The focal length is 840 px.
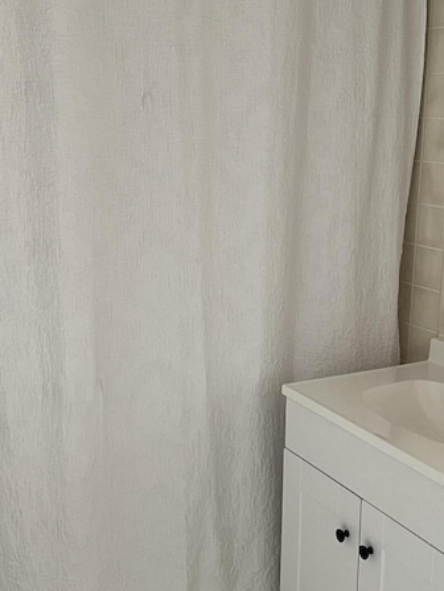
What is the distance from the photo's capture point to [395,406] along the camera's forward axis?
2.11m

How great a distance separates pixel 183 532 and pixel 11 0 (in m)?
1.30

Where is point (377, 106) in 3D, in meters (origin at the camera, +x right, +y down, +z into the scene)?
(0.41, -0.50, 2.21)

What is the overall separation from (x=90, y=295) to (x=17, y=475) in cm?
43

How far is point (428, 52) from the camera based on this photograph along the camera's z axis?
2.27 m

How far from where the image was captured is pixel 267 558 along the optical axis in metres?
2.30

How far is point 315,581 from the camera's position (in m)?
2.07

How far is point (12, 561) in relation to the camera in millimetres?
1943

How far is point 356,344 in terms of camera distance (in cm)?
232

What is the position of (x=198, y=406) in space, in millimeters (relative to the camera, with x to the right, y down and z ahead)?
(-56, 275, 2100)

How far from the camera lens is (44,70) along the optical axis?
1.79 meters

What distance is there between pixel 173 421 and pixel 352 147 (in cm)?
84

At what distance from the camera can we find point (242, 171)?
6.72 feet

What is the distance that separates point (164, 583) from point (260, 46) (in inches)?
53.2

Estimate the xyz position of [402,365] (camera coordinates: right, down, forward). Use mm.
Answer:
(497, 193, 2293)

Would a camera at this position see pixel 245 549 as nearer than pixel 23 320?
No

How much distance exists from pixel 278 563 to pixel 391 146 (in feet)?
3.88

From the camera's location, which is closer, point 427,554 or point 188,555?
point 427,554

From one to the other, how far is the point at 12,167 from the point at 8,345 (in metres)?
0.38

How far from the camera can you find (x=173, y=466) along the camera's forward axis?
2.10 m

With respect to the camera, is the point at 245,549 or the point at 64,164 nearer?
the point at 64,164
